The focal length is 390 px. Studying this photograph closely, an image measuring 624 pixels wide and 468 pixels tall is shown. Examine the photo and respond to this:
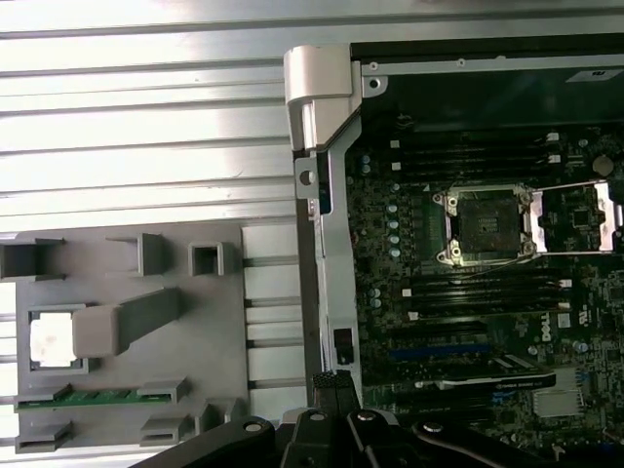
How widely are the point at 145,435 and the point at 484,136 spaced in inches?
16.37

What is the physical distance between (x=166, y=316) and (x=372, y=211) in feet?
0.688

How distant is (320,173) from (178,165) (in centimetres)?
20.7

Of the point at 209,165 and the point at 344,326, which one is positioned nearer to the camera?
the point at 344,326

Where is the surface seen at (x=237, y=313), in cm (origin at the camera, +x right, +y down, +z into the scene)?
(-7.0, 7.3, 37.4)

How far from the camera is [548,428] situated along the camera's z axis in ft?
1.187

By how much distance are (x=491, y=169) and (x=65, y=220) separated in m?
0.416

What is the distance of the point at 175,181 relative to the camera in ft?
1.252

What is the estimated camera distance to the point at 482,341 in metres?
0.362

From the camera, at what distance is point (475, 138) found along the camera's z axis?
14.37 inches

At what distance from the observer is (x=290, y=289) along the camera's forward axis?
1.247 feet

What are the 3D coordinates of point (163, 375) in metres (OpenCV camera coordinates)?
(-0.141, 0.132, 0.369)

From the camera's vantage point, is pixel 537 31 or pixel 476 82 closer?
pixel 476 82

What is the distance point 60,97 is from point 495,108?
40.7cm

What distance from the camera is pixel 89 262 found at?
1.219 feet

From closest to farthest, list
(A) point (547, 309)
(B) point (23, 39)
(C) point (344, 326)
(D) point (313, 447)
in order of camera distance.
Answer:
(D) point (313, 447) < (C) point (344, 326) < (A) point (547, 309) < (B) point (23, 39)

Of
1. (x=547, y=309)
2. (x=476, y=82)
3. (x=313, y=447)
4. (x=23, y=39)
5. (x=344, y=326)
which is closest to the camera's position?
(x=313, y=447)

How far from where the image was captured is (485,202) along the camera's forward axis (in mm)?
363

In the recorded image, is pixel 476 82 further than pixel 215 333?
No

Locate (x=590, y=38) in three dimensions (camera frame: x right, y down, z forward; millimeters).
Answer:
(158, -113, 216)

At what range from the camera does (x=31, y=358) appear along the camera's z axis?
0.353m

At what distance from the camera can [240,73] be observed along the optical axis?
1.267ft

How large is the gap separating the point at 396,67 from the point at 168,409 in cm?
35.2
